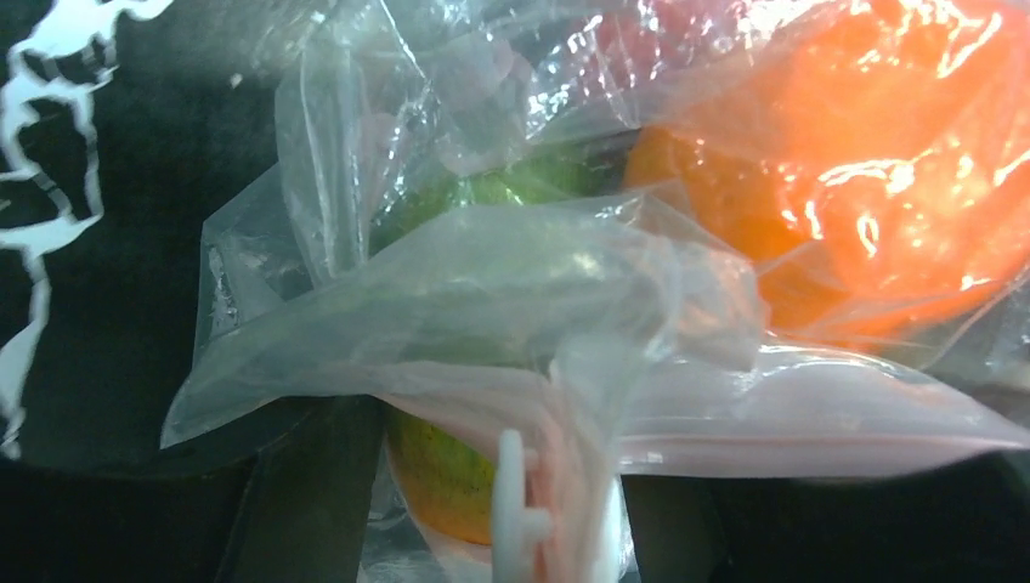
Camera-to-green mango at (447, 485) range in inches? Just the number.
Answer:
4.5
